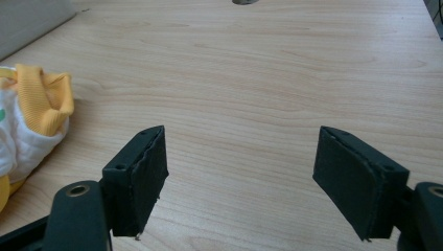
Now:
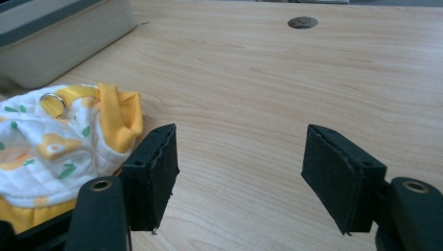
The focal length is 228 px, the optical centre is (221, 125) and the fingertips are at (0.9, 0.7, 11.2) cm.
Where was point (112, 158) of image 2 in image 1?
[37, 143]
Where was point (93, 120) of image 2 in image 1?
[10, 103]
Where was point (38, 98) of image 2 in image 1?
out of view
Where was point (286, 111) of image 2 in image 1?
[228, 80]
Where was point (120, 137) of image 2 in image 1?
[46, 120]
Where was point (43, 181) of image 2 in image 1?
out of view
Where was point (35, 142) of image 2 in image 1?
out of view
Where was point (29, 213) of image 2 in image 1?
out of view
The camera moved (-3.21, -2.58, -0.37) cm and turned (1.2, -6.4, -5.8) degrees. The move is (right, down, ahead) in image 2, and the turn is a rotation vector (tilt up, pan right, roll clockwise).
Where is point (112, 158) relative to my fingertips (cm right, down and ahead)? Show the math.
Match in image 1: (37, 143)
Lens distortion: small
With the camera's turn undone = (37, 143) rotated by (-1.2, 6.4, 5.8) degrees = (75, 130)
Disparity in x = 75 - 112 = -37 px
Pixels from centre = 75 - 221 = -146 px
Depth = (focal length * move right - pixels from centre * move ahead) / disparity = (228 * (-3.21) - (-146) * (-0.37)) / (-37) = (-731.88 - 54.02) / (-37) = -785.9 / (-37) = 21.2 cm
Right of the camera = (x - centre x) * depth / focal length = (112 - 221) * 21.2 / 228 = -10.1 cm
Down from the camera = (y - centre y) * depth / focal length = (158 - 125) * 21.2 / 228 = 3.1 cm
Offset = (right, down, depth) - fingertips = (-10.1, 3.1, 21.2) - (0.9, 0.7, 11.2) = (-11.0, 2.4, 10.0) cm
Between the fingers? no
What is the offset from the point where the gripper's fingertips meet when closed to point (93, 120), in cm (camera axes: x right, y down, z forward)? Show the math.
Match in image 1: (10, 103)
Lens distortion: small
With the camera's turn undone = (10, 103) rotated by (-1.2, 6.4, 5.8) degrees = (56, 91)
Disparity in x = 56 - 93 = -37 px
Pixels from centre = 56 - 221 = -165 px
Depth = (focal length * move right - pixels from centre * move ahead) / disparity = (228 * (-3.21) - (-165) * (-0.37)) / (-37) = (-731.88 - 61.05) / (-37) = -792.93 / (-37) = 21.4 cm
Right of the camera = (x - centre x) * depth / focal length = (93 - 221) * 21.4 / 228 = -12.0 cm
Down from the camera = (y - centre y) * depth / focal length = (120 - 125) * 21.4 / 228 = -0.5 cm
Offset = (right, down, depth) - fingertips = (-12.0, -0.5, 21.4) - (0.9, 0.7, 11.2) = (-12.9, -1.2, 10.2) cm
Between the fingers? no
